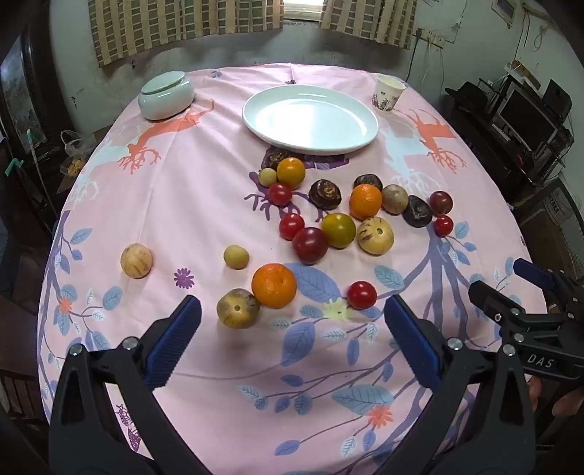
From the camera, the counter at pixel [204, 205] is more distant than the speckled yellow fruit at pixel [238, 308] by 8.6 centimeters.
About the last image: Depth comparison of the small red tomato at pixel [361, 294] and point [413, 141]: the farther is point [413, 141].
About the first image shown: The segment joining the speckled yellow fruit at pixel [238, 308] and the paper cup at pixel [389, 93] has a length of 51.2 centimeters.
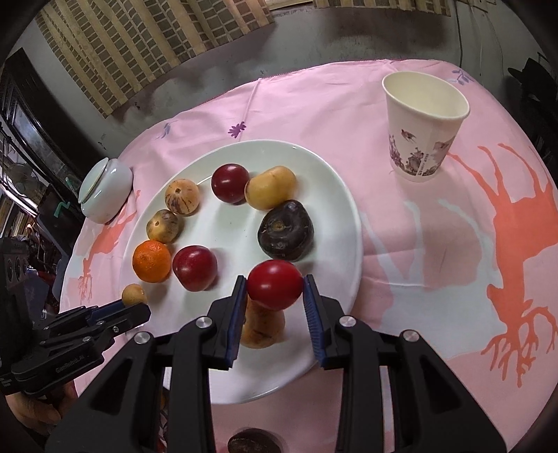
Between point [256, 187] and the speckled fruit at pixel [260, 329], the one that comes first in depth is the speckled fruit at pixel [260, 329].
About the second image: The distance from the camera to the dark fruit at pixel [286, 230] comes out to 16.1 centimeters.
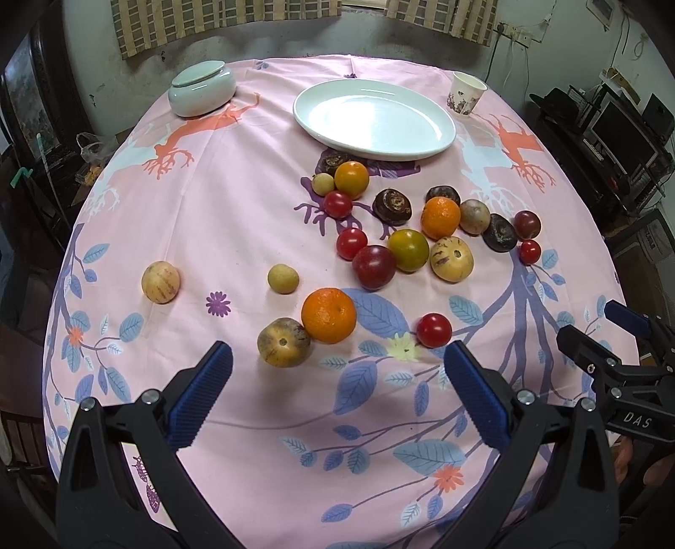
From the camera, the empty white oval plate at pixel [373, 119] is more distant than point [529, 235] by 10.3 centimeters.
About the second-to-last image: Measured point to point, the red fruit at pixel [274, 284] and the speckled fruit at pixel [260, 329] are 3.4 centimeters apart.
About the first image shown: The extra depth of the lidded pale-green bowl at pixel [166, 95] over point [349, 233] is 10.8 centimeters.
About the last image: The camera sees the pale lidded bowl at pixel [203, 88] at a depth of 33.6 centimeters.
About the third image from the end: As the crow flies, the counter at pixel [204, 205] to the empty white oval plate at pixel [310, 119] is 27.1 centimeters.
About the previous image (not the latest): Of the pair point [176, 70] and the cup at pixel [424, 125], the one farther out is point [176, 70].
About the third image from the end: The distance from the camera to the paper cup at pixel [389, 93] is 40.3 centimeters.
